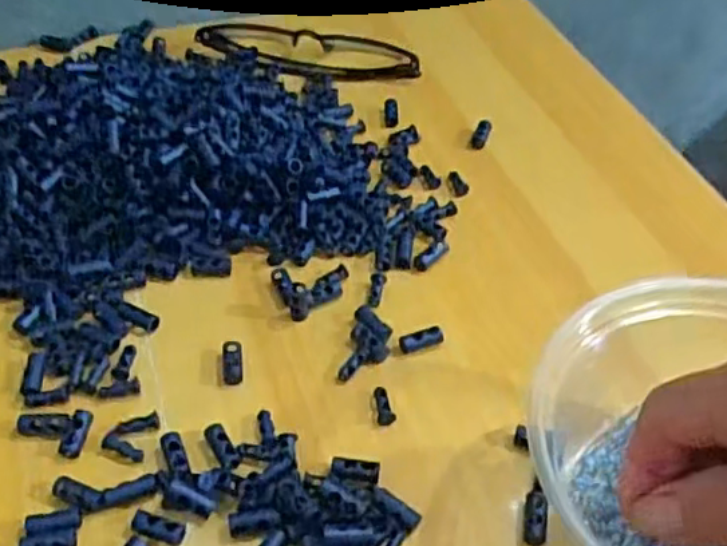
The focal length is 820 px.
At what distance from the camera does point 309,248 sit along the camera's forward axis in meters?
0.385

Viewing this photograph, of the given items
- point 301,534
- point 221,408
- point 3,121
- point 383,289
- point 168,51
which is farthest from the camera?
point 168,51

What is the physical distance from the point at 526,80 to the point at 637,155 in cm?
8.7

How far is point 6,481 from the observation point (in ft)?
0.988

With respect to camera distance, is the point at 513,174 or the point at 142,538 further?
the point at 513,174

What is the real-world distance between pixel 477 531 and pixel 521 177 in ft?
0.670

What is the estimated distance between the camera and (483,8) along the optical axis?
0.548 metres

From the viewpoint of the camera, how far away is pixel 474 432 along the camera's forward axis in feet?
1.060

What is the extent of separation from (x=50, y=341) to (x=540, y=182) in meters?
0.251

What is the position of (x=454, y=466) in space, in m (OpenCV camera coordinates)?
(0.035, 0.074, 0.313)

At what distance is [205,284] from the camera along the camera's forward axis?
1.228ft

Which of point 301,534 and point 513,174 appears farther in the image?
point 513,174

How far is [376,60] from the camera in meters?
0.509

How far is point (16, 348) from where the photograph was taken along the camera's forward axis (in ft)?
1.118

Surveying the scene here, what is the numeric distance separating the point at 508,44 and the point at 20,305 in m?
0.334

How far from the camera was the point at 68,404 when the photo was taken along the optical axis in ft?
1.047

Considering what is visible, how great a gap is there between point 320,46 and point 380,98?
0.059 m

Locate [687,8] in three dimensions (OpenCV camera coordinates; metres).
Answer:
(0.269, -0.220, 0.686)

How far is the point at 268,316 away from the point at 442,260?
8.7 cm

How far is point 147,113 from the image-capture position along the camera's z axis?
403 millimetres

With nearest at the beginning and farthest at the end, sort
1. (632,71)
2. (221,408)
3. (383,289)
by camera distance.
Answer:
1. (221,408)
2. (383,289)
3. (632,71)

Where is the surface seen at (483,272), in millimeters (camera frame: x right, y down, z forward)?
(56, 0, 385)
